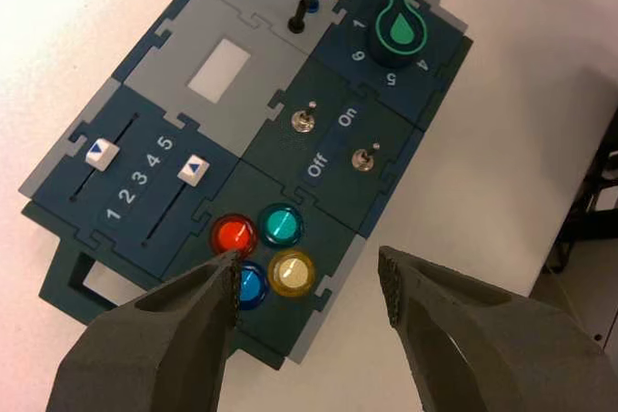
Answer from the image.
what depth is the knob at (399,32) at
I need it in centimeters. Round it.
29 centimetres.
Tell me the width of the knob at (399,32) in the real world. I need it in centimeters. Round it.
4 centimetres.
